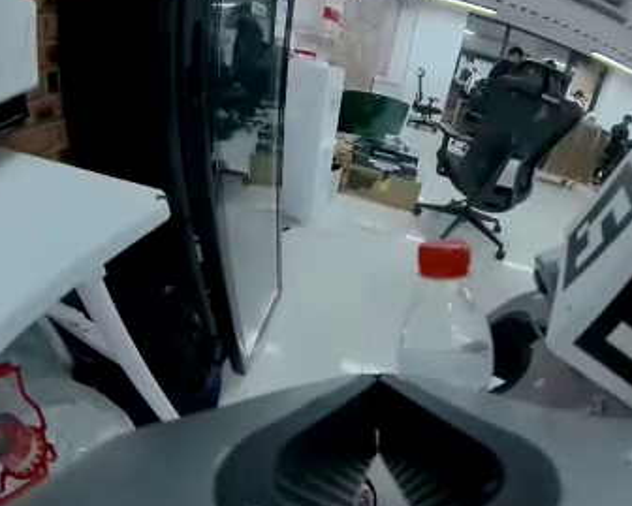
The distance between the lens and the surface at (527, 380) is 0.11 metres.
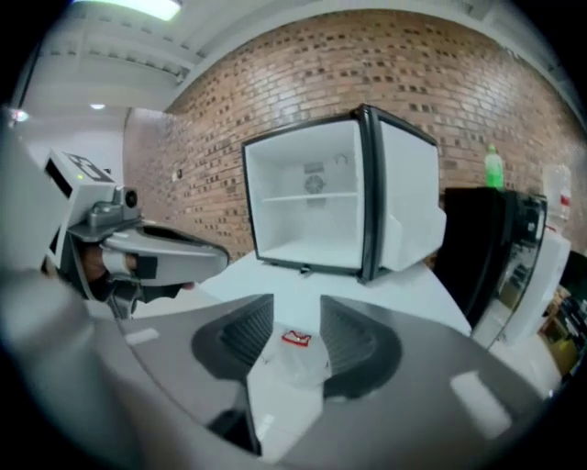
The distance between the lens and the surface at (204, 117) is 0.93 metres.
